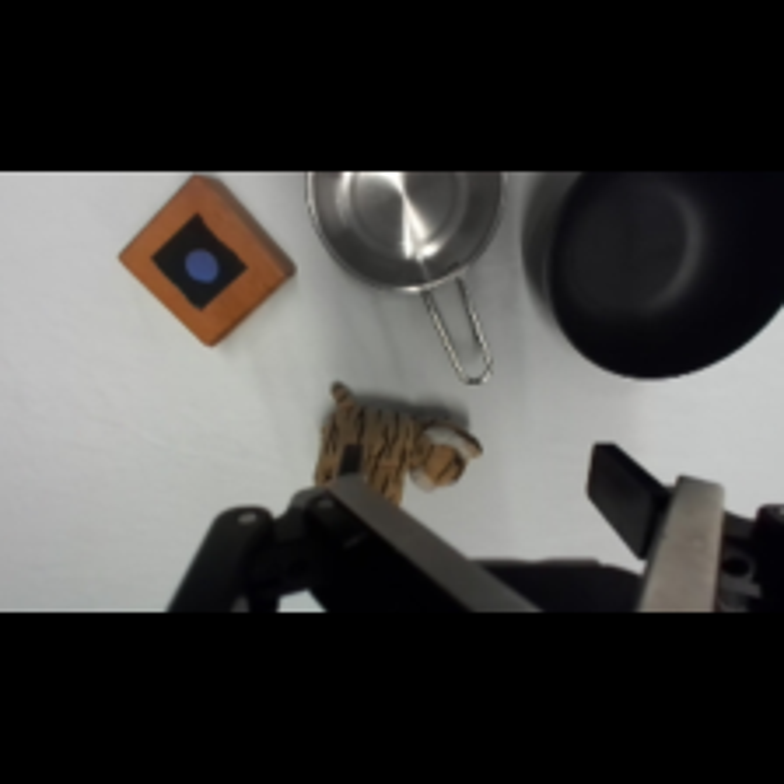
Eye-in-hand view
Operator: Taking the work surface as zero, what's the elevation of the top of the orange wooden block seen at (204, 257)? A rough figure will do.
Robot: 4cm
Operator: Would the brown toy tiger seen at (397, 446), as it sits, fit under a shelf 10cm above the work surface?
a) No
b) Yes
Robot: b
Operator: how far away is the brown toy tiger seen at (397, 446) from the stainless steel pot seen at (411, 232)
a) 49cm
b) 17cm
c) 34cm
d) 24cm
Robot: b
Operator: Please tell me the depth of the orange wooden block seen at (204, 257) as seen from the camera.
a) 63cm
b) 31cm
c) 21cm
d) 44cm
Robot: b
